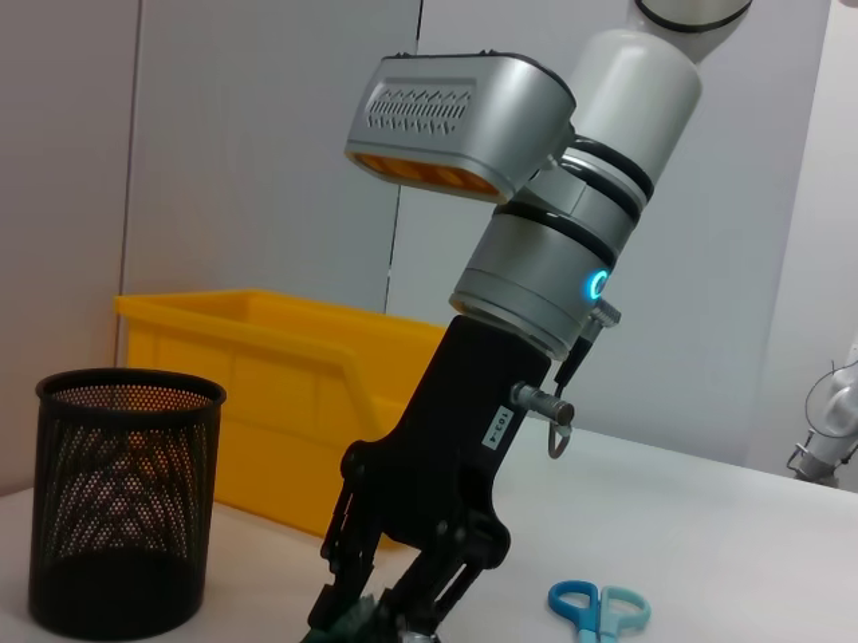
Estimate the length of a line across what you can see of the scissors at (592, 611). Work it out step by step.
Real size ≈ 5.1 cm
Edges: (554, 611), (650, 611)
Apparent size = 650 - 554 = 96 px
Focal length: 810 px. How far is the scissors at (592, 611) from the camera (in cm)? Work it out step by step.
Depth = focal length * real size / apparent size = 810 * 5.1 / 96 = 43.0 cm
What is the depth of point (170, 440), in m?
0.355
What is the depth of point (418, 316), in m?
0.920
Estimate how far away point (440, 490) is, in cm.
32.0
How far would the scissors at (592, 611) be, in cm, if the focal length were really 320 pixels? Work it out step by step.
Depth = focal length * real size / apparent size = 320 * 5.1 / 96 = 17.0 cm
